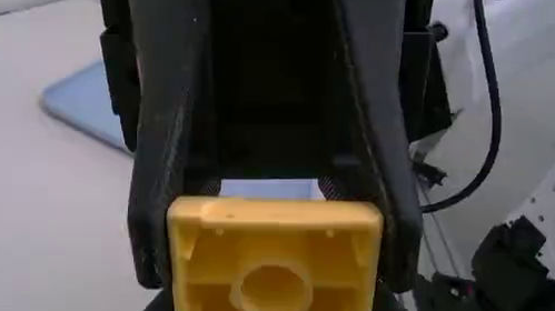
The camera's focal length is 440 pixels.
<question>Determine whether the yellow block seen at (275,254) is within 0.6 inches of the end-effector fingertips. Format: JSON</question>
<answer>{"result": false}</answer>
